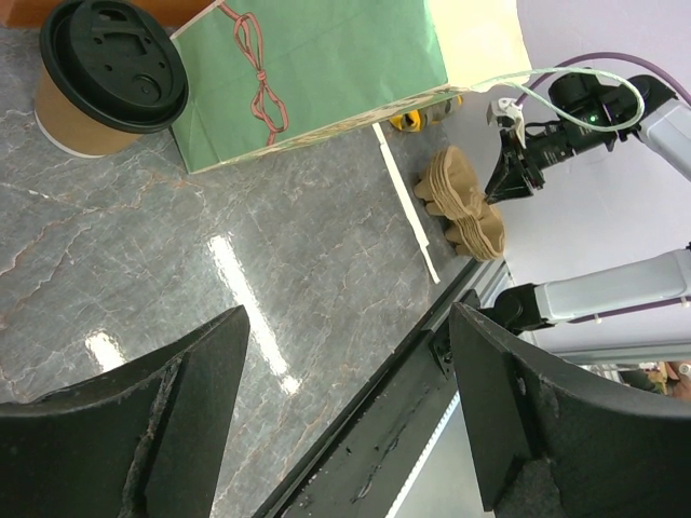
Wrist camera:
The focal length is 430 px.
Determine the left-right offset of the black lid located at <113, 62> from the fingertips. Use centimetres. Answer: 14.7 to the left
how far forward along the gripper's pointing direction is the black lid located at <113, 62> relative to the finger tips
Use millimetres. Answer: 182
